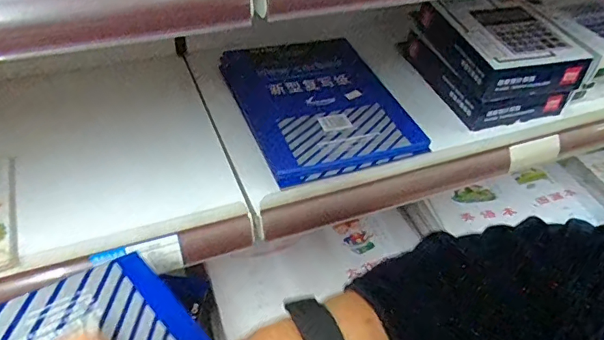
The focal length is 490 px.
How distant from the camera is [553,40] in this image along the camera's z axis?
59.7 cm

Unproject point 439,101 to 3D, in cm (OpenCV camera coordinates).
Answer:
(18.4, -9.1, 65.5)

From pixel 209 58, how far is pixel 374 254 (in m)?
0.42

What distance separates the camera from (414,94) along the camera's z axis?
68.5 centimetres

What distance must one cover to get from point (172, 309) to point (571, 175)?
0.87 metres

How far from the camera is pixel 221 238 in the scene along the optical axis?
496 millimetres

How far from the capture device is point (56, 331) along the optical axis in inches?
11.99

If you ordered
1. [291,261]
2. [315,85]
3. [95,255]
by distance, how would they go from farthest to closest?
1. [291,261]
2. [315,85]
3. [95,255]

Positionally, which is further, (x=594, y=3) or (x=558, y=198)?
(x=558, y=198)

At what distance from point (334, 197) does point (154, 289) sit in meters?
0.23

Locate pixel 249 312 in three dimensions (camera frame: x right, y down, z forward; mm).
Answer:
(-71, 191, 656)

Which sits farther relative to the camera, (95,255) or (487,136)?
(487,136)

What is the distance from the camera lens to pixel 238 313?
0.65 metres

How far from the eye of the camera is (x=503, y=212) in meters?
0.88

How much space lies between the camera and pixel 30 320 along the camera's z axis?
11.71 inches

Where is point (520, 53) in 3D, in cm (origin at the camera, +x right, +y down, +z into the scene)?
(26.0, -13.9, 58.0)

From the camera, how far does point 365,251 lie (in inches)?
33.17

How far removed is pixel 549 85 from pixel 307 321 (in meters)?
0.46

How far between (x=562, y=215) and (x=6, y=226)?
0.90 metres

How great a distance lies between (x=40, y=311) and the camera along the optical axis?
0.31 metres

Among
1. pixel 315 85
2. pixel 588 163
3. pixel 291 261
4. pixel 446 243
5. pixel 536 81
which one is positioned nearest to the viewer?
pixel 446 243

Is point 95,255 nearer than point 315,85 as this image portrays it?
Yes

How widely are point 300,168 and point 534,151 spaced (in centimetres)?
30.5
